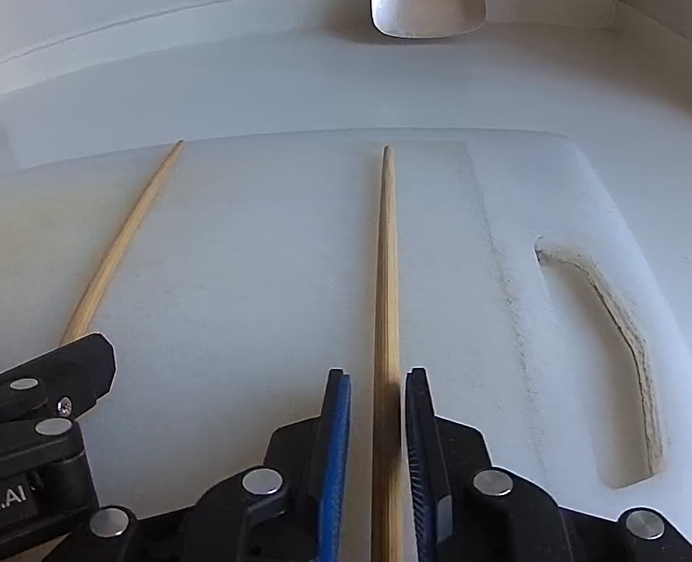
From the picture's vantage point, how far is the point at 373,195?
0.20 meters

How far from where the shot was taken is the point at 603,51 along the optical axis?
1.185ft

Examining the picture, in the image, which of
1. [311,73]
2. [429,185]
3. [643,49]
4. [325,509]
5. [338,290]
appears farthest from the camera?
[643,49]

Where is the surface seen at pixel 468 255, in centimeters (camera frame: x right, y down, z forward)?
(4.3, -0.9, 17.0)

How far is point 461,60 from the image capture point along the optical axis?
33.6cm

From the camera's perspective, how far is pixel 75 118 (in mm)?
331

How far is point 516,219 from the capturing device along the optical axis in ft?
0.60

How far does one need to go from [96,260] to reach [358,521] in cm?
14.2

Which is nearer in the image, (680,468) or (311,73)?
(680,468)

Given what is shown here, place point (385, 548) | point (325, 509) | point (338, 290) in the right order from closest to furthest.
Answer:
point (325, 509), point (385, 548), point (338, 290)

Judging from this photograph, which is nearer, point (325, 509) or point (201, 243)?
point (325, 509)

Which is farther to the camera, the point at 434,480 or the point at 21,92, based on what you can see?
the point at 21,92

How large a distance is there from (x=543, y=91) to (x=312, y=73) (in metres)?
0.16

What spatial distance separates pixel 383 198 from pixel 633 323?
0.11 meters

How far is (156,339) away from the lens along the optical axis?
149 millimetres

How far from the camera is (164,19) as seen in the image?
42.0cm

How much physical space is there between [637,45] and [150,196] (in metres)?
0.45

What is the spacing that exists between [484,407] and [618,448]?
40 mm

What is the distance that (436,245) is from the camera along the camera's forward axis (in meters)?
0.17

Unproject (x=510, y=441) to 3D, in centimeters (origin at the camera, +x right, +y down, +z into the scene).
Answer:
(4.3, 4.3, 11.9)

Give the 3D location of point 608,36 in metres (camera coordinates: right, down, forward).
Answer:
(0.260, -0.247, 0.398)

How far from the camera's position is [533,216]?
18.4cm

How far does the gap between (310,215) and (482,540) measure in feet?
0.48
